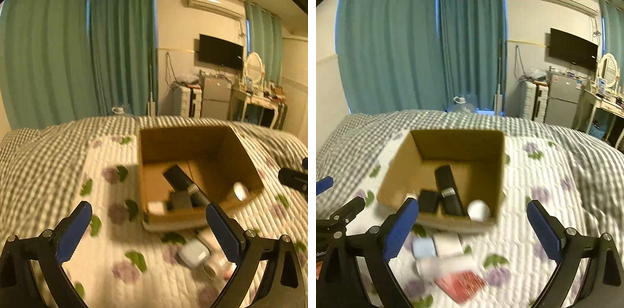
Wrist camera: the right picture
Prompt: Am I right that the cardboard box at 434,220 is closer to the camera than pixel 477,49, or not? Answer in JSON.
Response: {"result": true}

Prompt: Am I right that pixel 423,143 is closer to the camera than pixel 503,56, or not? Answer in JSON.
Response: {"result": true}

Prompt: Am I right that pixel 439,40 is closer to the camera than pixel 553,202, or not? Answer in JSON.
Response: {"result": false}

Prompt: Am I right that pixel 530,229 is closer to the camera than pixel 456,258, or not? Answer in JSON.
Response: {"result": false}

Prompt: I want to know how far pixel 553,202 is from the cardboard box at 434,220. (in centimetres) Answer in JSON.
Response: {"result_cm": 23.9}

